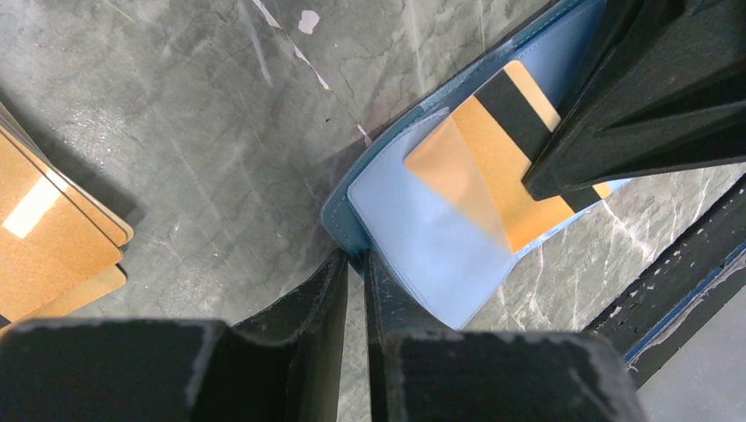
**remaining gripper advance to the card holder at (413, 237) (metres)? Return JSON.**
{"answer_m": 0.010}

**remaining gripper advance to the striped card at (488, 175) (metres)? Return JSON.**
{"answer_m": 0.032}

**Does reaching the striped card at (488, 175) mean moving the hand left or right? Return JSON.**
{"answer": "right"}

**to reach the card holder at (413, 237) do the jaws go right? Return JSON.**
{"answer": true}

